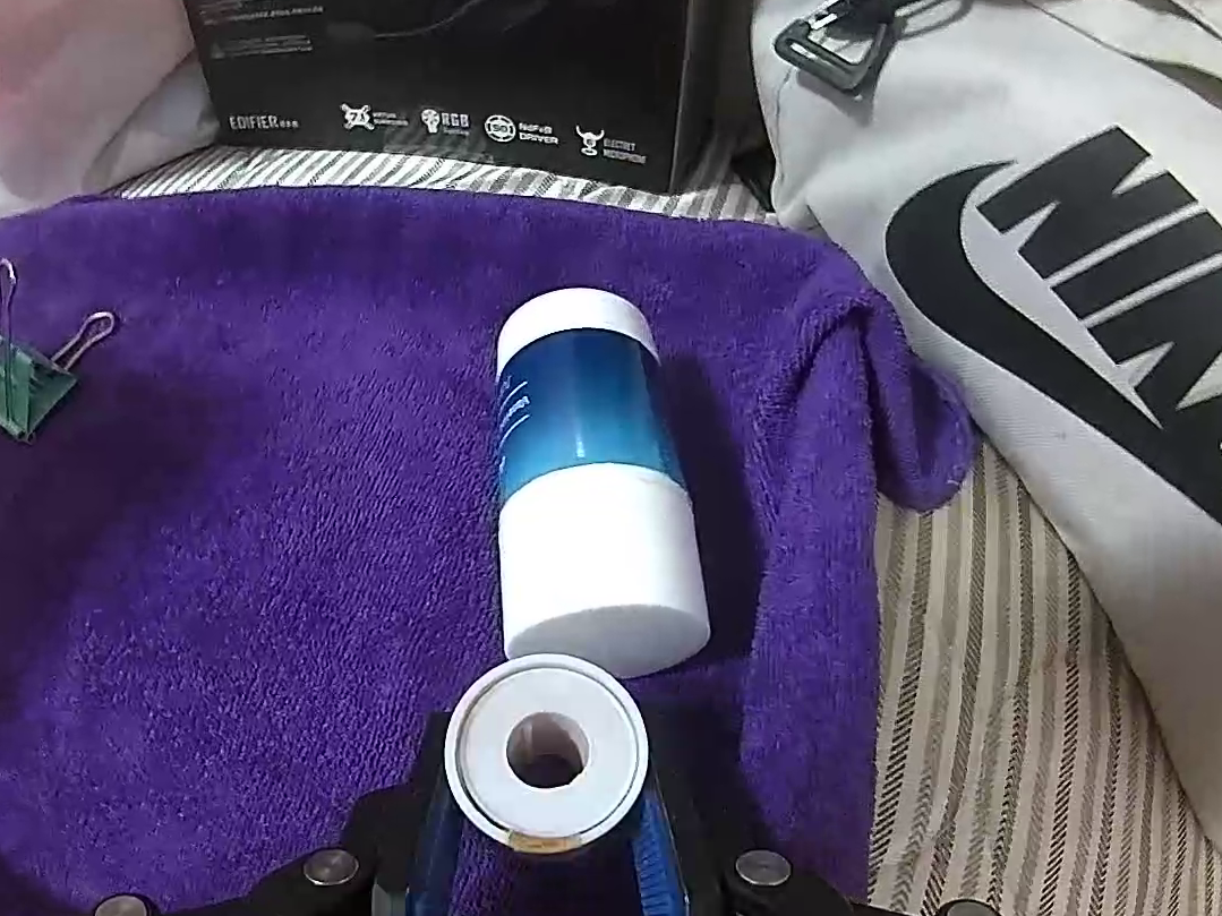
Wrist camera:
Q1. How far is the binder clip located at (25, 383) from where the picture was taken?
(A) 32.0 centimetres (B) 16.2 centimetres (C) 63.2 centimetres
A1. (B) 16.2 centimetres

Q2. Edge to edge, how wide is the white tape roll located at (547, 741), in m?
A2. 0.029 metres

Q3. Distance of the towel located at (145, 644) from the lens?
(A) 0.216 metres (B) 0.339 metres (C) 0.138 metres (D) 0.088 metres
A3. (C) 0.138 metres

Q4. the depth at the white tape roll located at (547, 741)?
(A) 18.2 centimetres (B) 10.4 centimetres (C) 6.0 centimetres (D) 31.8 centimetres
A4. (B) 10.4 centimetres

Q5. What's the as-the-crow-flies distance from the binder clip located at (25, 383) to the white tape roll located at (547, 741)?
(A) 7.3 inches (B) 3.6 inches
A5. (A) 7.3 inches

